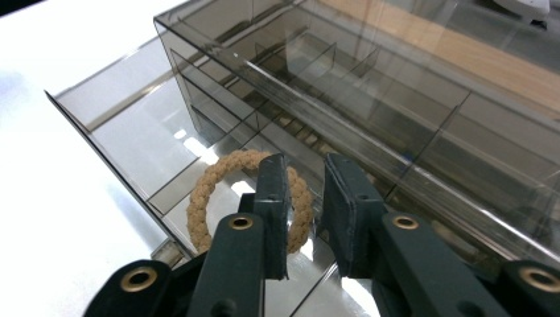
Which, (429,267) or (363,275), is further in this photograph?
(363,275)

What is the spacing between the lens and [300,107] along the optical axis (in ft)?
0.389

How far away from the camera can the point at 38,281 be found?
18.2 cm

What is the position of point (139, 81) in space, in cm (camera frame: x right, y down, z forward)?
(-7.9, -4.4, 16.2)

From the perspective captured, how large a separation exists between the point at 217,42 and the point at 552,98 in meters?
0.195

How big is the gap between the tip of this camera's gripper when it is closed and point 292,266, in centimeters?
9.6

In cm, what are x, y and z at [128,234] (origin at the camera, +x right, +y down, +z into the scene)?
(-10.4, 5.2, 19.8)

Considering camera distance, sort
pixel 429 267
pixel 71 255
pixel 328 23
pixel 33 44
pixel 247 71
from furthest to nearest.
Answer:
pixel 33 44 → pixel 328 23 → pixel 71 255 → pixel 247 71 → pixel 429 267

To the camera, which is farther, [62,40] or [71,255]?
[62,40]

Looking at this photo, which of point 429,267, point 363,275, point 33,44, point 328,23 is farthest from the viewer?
point 33,44

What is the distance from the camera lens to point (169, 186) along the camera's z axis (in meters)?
0.218

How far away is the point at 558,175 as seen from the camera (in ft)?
0.573

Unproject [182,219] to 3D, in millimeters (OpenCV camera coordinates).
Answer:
(-68, 43, 203)

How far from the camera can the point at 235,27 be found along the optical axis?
0.190m

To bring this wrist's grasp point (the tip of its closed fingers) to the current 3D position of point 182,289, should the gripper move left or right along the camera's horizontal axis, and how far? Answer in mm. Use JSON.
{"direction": "left", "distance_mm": 30}

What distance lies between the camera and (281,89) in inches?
4.89

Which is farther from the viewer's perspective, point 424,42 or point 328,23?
point 328,23

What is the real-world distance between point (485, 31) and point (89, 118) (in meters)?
0.239

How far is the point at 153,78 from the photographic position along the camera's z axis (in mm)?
169

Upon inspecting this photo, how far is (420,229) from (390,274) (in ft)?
0.041

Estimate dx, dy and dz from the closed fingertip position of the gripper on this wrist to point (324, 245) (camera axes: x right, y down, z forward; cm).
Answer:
(2.1, 4.9, 8.0)

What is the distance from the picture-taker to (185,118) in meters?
0.255

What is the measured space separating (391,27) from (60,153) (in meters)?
0.279

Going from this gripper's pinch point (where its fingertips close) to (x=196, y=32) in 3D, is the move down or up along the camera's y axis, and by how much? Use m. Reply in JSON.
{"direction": "up", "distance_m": 0.075}

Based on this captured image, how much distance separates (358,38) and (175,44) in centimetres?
13.5

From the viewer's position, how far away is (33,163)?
23.1cm
